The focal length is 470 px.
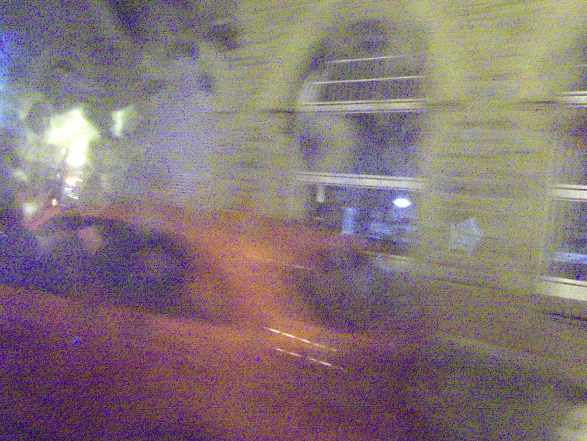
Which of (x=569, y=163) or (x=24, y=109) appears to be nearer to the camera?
(x=569, y=163)

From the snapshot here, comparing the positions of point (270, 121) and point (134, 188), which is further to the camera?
point (134, 188)

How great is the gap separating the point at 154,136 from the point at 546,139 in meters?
6.28

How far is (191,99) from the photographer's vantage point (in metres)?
7.93

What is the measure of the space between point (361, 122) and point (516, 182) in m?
2.11

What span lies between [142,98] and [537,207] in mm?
6567

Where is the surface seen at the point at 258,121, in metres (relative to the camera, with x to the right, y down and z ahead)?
(-0.48, -1.33, 6.74)

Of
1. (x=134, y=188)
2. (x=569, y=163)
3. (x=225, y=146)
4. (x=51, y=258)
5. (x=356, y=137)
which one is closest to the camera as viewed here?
(x=51, y=258)

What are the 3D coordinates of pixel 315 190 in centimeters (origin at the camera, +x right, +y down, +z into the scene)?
(32, -41, 670)

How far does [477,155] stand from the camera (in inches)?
196

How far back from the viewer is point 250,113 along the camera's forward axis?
6.84m

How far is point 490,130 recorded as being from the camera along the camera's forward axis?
16.1 ft

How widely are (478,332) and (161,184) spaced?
566 centimetres

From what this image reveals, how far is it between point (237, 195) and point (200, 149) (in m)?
1.37

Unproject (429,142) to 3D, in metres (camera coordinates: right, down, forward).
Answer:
(1.55, -0.85, 5.33)

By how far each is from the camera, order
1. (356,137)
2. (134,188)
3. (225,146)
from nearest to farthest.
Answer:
(225,146), (134,188), (356,137)

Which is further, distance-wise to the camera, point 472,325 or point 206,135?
point 206,135

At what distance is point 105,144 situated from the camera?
868 cm

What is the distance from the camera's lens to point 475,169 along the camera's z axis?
4.97 meters

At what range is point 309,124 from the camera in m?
6.66

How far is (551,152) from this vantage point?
181 inches

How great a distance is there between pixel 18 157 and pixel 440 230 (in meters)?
9.14

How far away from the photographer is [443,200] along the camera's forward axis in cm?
515
